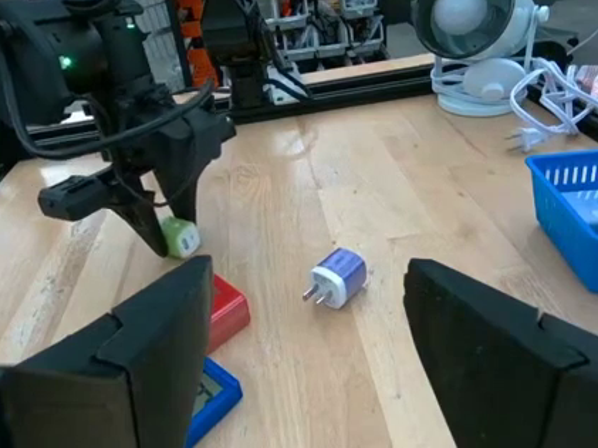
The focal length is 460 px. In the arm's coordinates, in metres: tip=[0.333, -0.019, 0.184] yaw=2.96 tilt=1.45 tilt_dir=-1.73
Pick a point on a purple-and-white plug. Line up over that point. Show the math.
Purple-and-white plug: pixel (338, 278)
Where the gripper would land: below the image
Error right in the image: about 0.021 m
Error up in the image: about 0.177 m
Image right, in the arm's axes = (cos(yaw), sin(yaw)) = (cos(2.96), sin(2.96)) = (-0.984, 0.181)
Image up, in the arm's axes = (-sin(yaw), cos(yaw)) = (-0.181, -0.984)
Move = error right * image right + error up * image up = 0.021 * (-0.984, 0.181) + 0.177 * (-0.181, -0.984) = (-0.053, -0.170) m
Target = tip + move = (0.333, -0.019) + (-0.053, -0.170) = (0.280, -0.189) m
Distance to move = sqrt((-0.053)^2 + (-0.170)^2) = 0.178 m
Lined up to begin with (within 0.02 m)? 0.178 >= 0.02, so no
